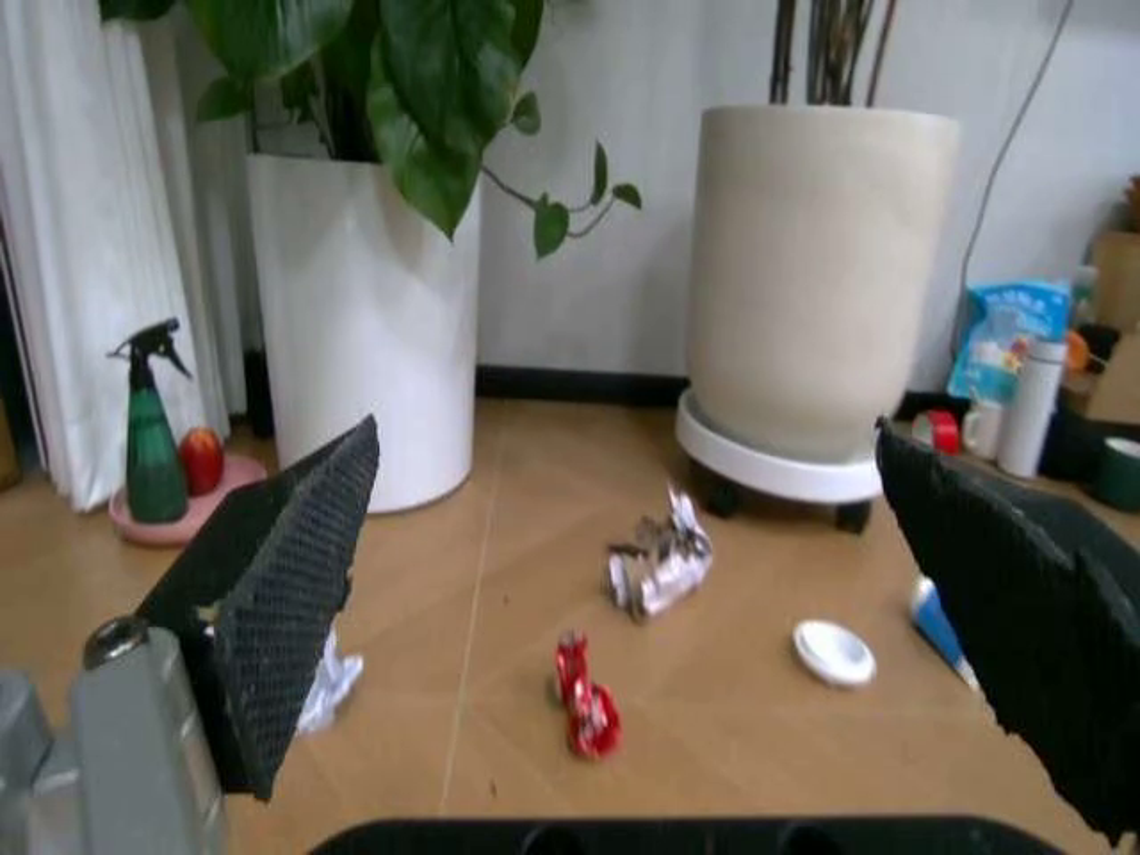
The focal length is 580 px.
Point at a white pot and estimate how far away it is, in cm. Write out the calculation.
Position in the image: (369, 294)
Edges: (266, 333), (474, 333)
Size in pixels = 474 - 266 = 208 px
Physical size ≈ 33.4 cm
Depth = focal length · physical size / size in pixels = 580 · 33.4 / 208 = 93.1 cm
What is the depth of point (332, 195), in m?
0.818
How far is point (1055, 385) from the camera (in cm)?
117.6
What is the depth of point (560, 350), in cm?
143.3
